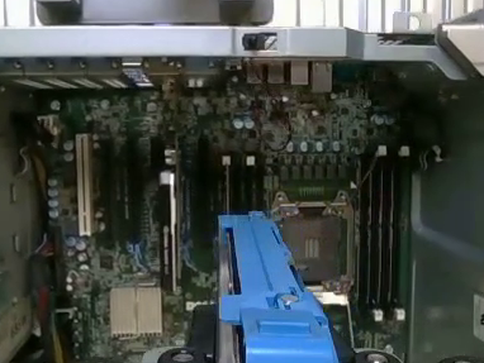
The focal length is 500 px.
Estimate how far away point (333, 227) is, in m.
0.44
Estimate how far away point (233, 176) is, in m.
0.43
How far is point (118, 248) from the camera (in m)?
0.43
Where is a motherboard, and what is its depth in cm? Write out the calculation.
Pixel: (147, 163)
Edges: (49, 221), (408, 206)
Size in the image = √((408 − 49)² + (221 − 206)²) = 359 px
Physical size ≈ 31.4 cm
Distance from the camera = focal length × physical size / size in the image = 500 × 31.4 / 359 = 43.7 cm
